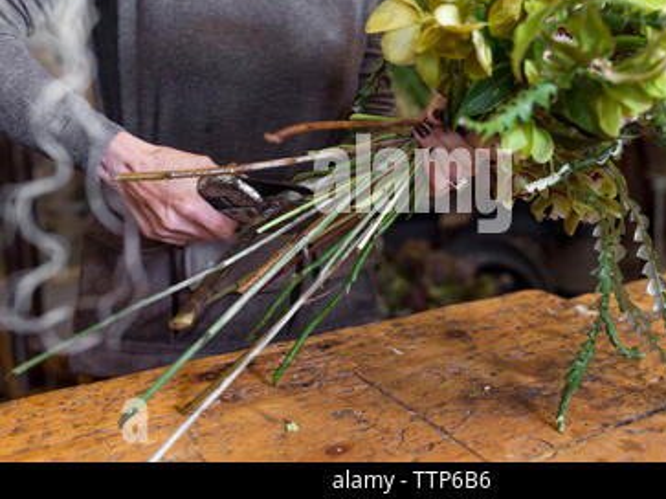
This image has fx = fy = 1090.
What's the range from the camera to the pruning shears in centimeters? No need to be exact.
87 centimetres.
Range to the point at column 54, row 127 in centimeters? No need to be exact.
96 centimetres.
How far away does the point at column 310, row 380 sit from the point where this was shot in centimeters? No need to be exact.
88 centimetres.
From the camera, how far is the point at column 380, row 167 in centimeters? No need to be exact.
84 centimetres.
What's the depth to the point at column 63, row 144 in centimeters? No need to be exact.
96 centimetres.
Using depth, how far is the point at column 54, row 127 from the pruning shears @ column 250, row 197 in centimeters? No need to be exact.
22 centimetres.
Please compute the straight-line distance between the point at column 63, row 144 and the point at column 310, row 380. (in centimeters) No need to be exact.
31 centimetres.
